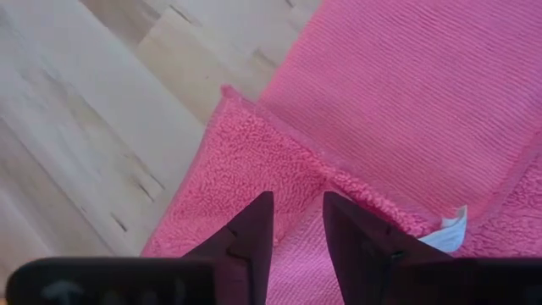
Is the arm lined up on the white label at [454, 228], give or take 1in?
No.
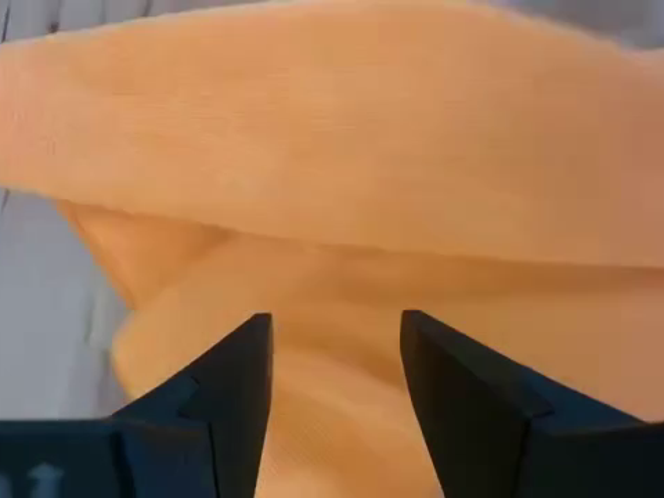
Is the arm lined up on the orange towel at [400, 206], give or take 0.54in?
No.
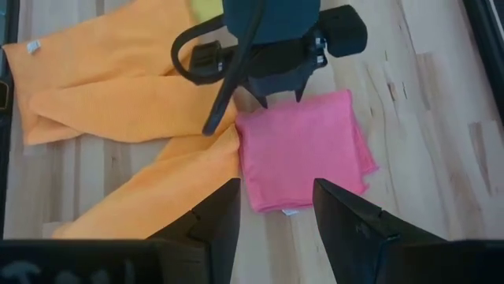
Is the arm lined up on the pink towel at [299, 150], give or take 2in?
No.
